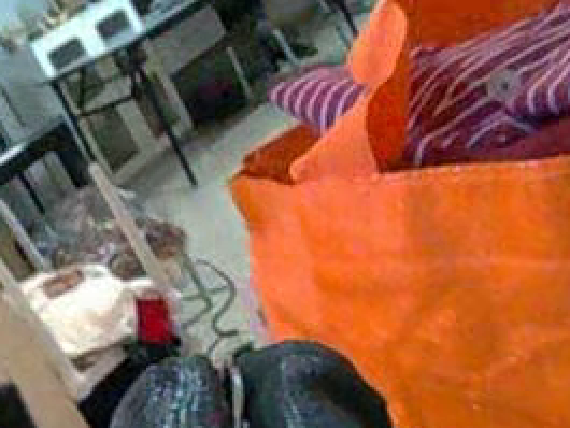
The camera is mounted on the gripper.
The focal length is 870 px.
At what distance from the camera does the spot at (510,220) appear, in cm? around 21.1 cm
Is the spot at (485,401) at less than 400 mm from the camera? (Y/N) Y
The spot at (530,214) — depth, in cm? around 20.6 cm
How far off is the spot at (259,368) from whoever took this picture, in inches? around 3.6 in
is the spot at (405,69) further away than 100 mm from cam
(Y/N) Y
